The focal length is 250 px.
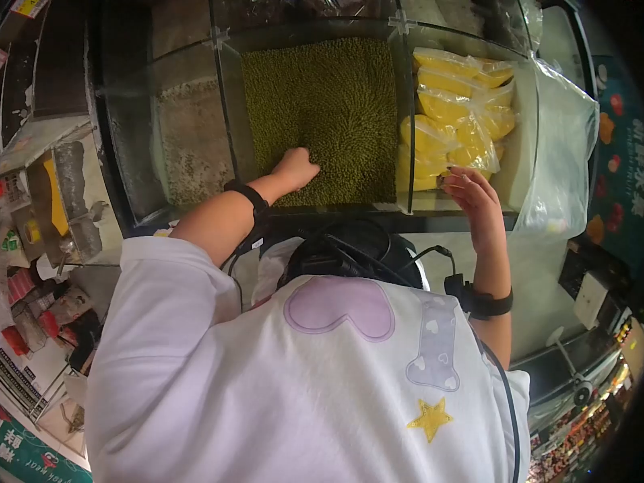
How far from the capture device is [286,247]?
0.467 m

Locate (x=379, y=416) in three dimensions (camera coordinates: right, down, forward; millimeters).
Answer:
(38, 104, 118)

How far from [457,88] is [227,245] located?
481 millimetres

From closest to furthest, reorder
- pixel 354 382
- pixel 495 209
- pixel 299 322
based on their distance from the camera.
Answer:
pixel 354 382 < pixel 299 322 < pixel 495 209

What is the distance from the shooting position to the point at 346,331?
15.1 cm

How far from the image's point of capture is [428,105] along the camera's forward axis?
1.181 ft

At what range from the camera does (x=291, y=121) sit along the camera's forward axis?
42.8 cm

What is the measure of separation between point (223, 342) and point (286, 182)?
287 mm

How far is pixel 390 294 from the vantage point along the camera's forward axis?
0.625 ft

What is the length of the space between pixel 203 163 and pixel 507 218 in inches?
28.05

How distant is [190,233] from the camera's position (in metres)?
0.249

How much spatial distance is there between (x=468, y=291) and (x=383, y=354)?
22.1cm

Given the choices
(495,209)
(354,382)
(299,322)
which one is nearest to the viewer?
(354,382)

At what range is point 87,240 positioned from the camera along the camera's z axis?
514 millimetres

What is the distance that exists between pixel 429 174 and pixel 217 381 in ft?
1.653

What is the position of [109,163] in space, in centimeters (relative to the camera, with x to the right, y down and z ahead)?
(-42.4, -16.5, 34.7)

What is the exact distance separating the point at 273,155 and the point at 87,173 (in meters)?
0.622

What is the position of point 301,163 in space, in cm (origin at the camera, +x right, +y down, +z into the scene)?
(-3.3, -13.2, 40.4)

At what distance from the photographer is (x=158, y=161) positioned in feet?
1.697

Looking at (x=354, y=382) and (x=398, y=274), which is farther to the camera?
(x=398, y=274)

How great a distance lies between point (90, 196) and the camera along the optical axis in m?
0.497
